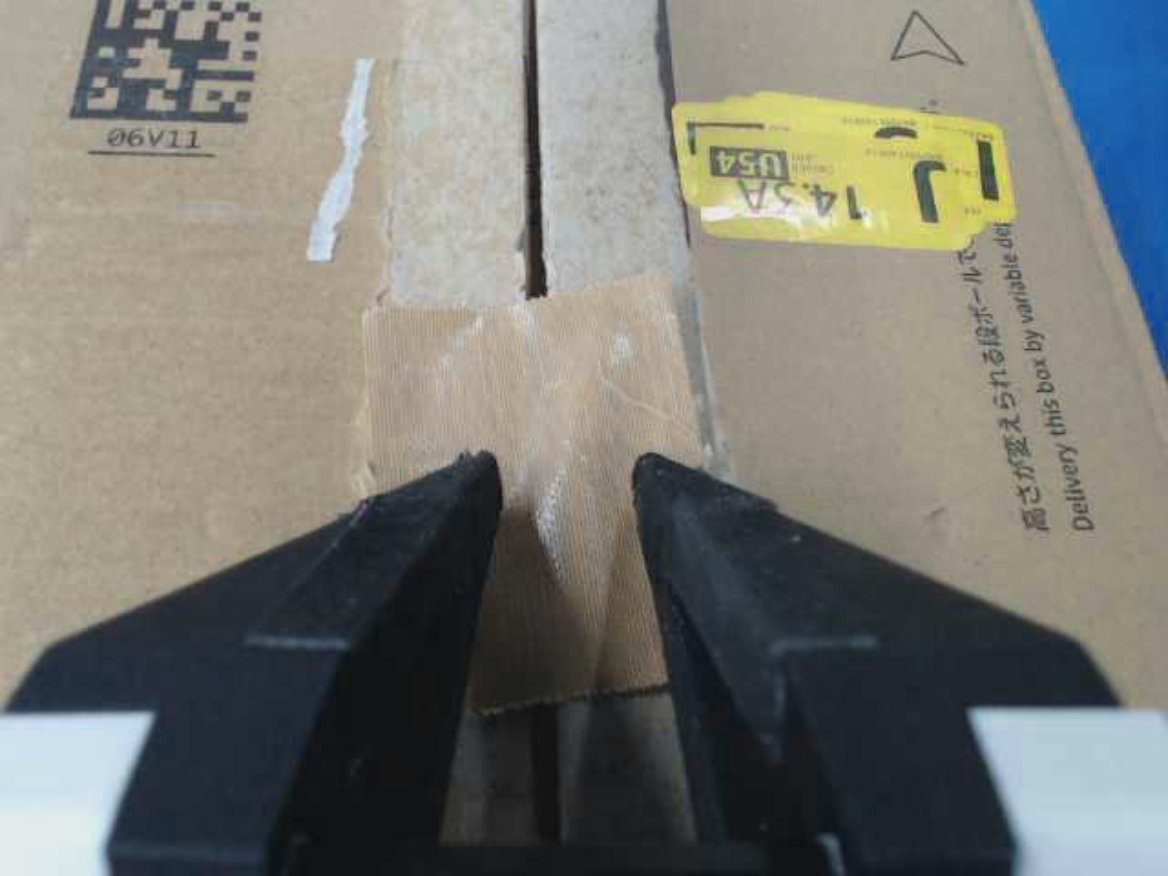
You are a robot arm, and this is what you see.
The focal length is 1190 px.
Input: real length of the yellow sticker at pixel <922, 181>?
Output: around 6.1 cm
